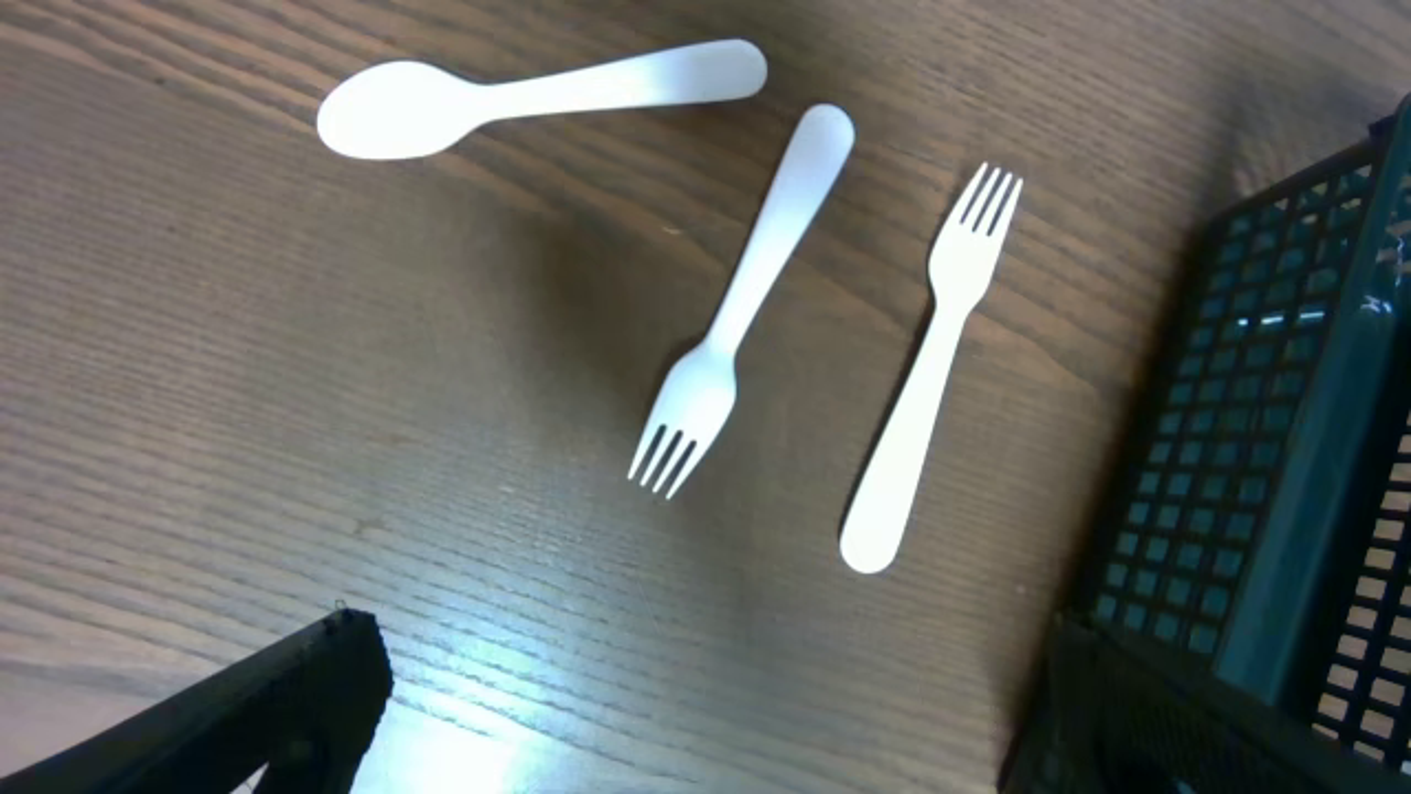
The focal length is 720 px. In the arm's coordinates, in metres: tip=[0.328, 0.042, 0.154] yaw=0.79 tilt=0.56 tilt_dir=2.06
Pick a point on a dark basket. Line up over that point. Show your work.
Dark basket: at (1246, 561)
Going straight down, the gripper lands at: (624, 525)
Error right in the image: about 0.176 m
Error up in the image: about -0.004 m
Image right, in the arm's axes = (cos(yaw), sin(yaw)) = (cos(0.79), sin(0.79)) = (0.704, 0.710)
Image up, in the arm's axes = (-sin(yaw), cos(yaw)) = (-0.710, 0.704)
Move = error right * image right + error up * image up = 0.176 * (0.704, 0.710) + (-0.004) * (-0.710, 0.704) = (0.127, 0.122) m
New position = tip + move = (0.328, 0.042) + (0.127, 0.122) = (0.455, 0.164) m
Distance to move = sqrt(0.127^2 + 0.122^2) = 0.176 m
Lined up already (within 0.02 m)? 0.176 >= 0.02, so no
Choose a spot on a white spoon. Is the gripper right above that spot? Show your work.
White spoon: at (404, 109)
Going straight down, the gripper lands at: (624, 525)
Error right in the image: about -0.080 m
Error up in the image: about 0.145 m
Image right, in the arm's axes = (cos(yaw), sin(yaw)) = (cos(0.79), sin(0.79)) = (0.704, 0.710)
Image up, in the arm's axes = (-sin(yaw), cos(yaw)) = (-0.710, 0.704)
Move = error right * image right + error up * image up = -0.080 * (0.704, 0.710) + 0.145 * (-0.710, 0.704) = (-0.159, 0.045) m
New position = tip + move = (0.328, 0.042) + (-0.159, 0.045) = (0.169, 0.087) m
Distance to move = sqrt((-0.159)^2 + 0.045^2) = 0.165 m
Lined up (within 0.02 m)? 0.165 >= 0.02, so no
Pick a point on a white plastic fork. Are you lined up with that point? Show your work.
White plastic fork: at (977, 223)
Going straight down, the gripper lands at: (624, 525)
Error right in the image: about 0.137 m
Error up in the image: about 0.117 m
Image right, in the arm's axes = (cos(yaw), sin(yaw)) = (cos(0.79), sin(0.79)) = (0.704, 0.710)
Image up, in the arm's axes = (-sin(yaw), cos(yaw)) = (-0.710, 0.704)
Move = error right * image right + error up * image up = 0.137 * (0.704, 0.710) + 0.117 * (-0.710, 0.704) = (0.013, 0.180) m
New position = tip + move = (0.328, 0.042) + (0.013, 0.180) = (0.341, 0.222) m
Distance to move = sqrt(0.013^2 + 0.180^2) = 0.180 m
Lined up (within 0.02 m)? 0.180 >= 0.02, so no
